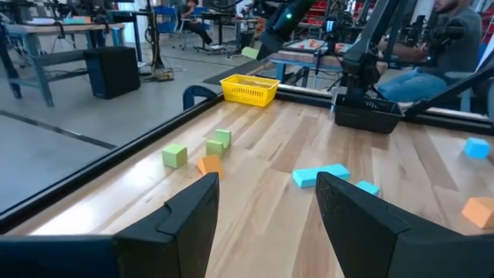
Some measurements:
The side of the gripper that the orange block at pixel x=477, y=211 is on is the right.
For pointing at the orange block at pixel x=477, y=211, the required shift in the wrist image is down.
Along the tool axis, the orange block at pixel x=477, y=211 sits beyond the tool tip by 7.3 inches.
